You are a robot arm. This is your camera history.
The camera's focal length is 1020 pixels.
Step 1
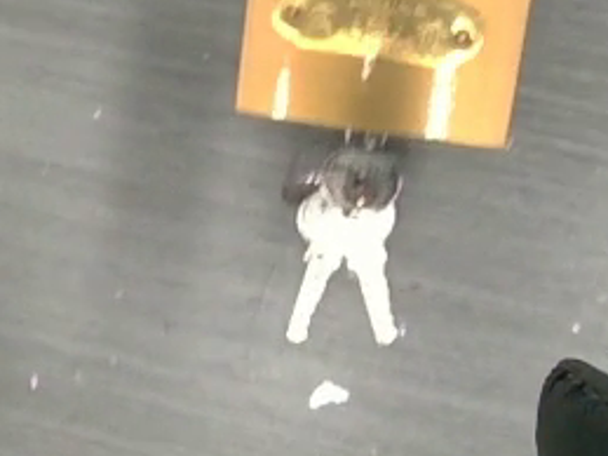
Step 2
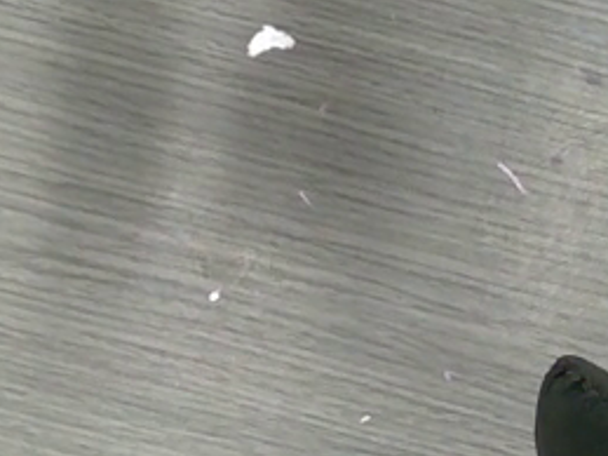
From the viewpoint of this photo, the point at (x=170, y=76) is 23.7 cm away.
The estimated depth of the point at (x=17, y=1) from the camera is 23.3 cm.
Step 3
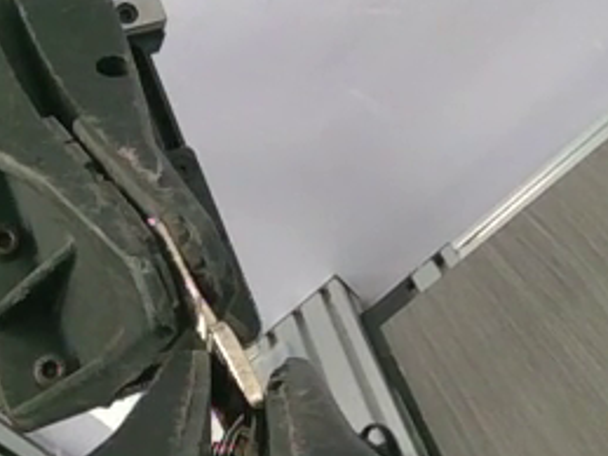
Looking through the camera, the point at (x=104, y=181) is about 18.1 cm away.
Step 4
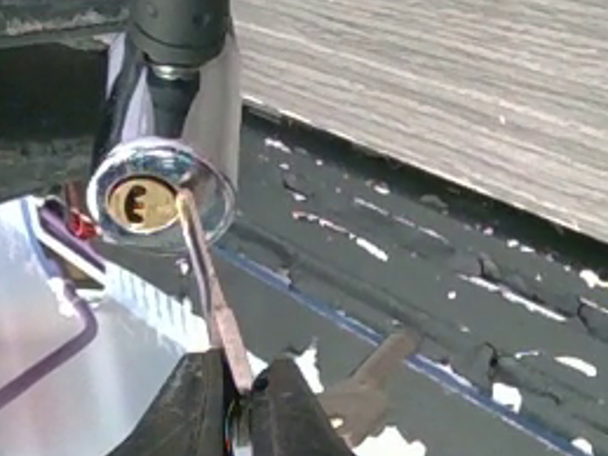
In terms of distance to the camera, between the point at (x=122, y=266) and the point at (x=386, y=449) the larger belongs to the point at (x=122, y=266).
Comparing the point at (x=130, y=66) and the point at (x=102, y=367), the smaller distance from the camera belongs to the point at (x=130, y=66).
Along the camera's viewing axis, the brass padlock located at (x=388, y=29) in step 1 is 24.1 cm out.
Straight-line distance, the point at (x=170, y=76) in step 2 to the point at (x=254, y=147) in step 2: 2.6 cm.
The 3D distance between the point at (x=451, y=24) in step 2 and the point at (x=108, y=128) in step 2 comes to 8.3 cm.
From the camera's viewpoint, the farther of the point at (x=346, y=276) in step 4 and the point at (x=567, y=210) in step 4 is the point at (x=346, y=276) in step 4.
